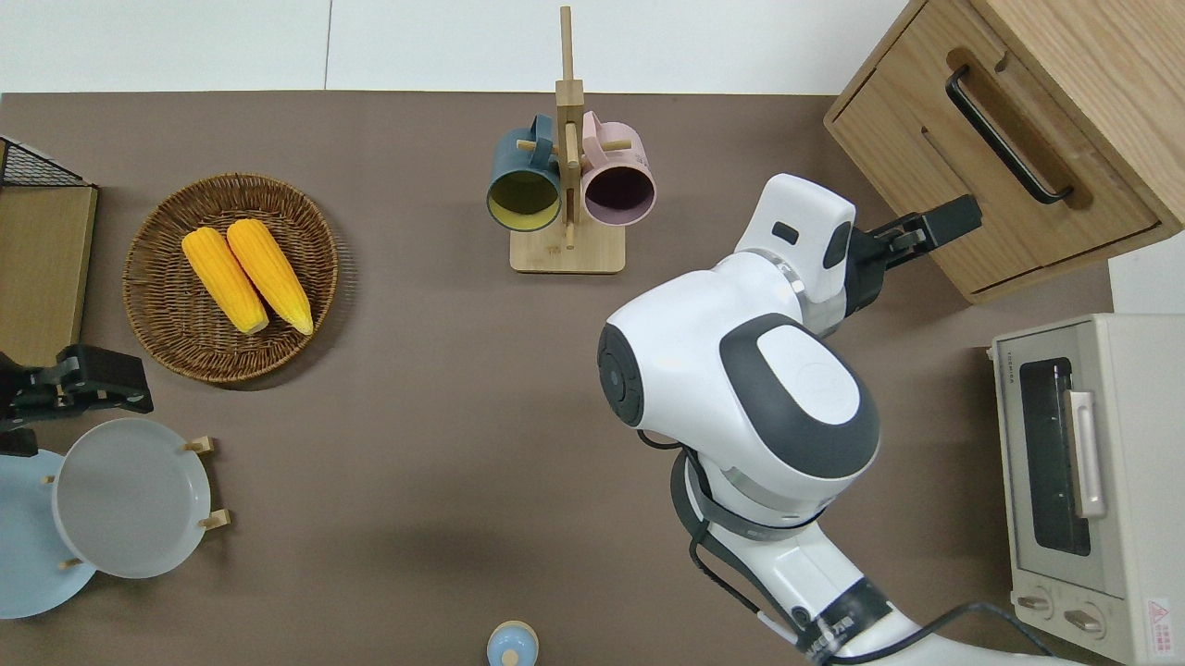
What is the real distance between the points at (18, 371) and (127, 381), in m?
0.061
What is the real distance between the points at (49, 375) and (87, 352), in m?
0.025
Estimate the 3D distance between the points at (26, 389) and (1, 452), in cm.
11.2
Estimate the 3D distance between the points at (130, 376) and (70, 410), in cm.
4.0
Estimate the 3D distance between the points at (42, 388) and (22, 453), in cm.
11.9
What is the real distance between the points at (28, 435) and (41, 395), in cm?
12.1
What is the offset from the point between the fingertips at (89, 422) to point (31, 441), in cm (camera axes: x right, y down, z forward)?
-3.9, 1.4, -0.9
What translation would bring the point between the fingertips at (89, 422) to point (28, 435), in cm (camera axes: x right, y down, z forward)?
-4.2, 0.9, -0.9
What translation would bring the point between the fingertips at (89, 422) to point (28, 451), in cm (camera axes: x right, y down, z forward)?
-3.6, 2.1, -1.5
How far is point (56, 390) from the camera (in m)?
0.435
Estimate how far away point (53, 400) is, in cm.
44.3
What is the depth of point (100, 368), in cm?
44.3
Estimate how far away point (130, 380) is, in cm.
47.3
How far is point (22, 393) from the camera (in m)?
0.417
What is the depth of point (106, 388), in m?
0.449
